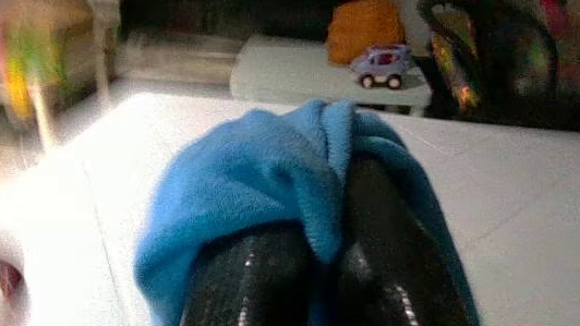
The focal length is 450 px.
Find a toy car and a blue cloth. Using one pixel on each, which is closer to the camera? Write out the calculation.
Toy car: pixel (382, 64), depth ≈ 144.7 cm
Blue cloth: pixel (263, 168), depth ≈ 6.9 cm
Compare the depths: 6.9 < 144.7
Closer: blue cloth
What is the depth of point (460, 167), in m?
0.56
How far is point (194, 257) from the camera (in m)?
0.07
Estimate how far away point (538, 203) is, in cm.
50.1
